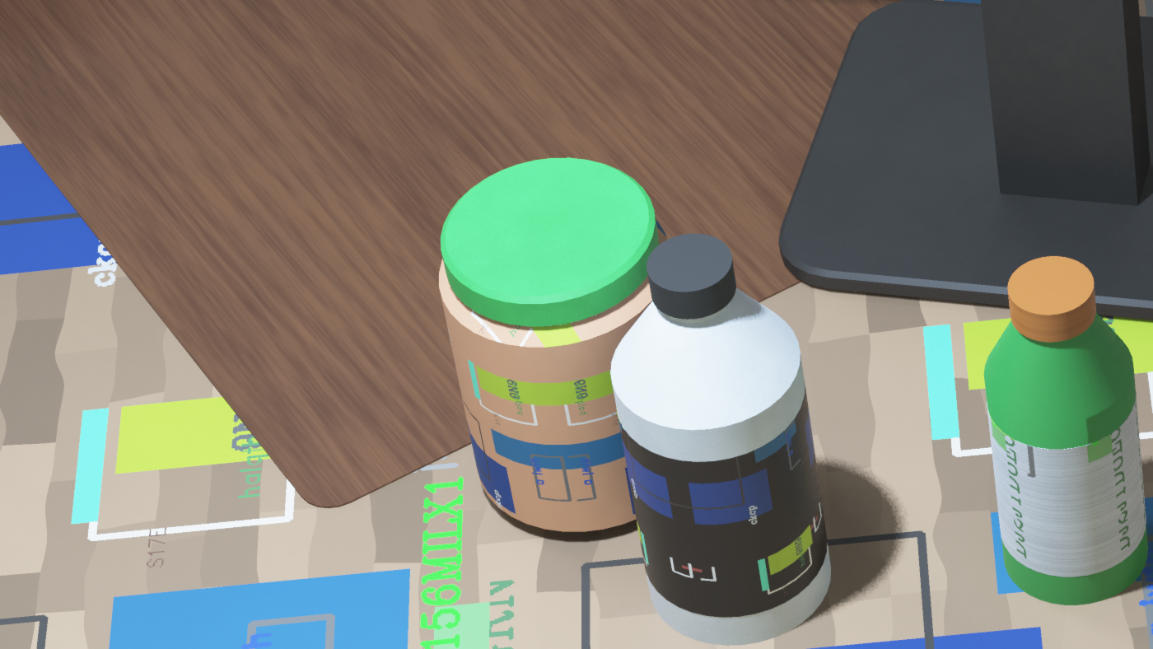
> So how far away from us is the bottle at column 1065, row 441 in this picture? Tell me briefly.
About 172 cm.
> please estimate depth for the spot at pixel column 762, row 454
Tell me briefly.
About 172 cm from the camera.
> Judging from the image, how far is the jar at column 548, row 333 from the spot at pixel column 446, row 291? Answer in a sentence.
It comes to 5 cm.
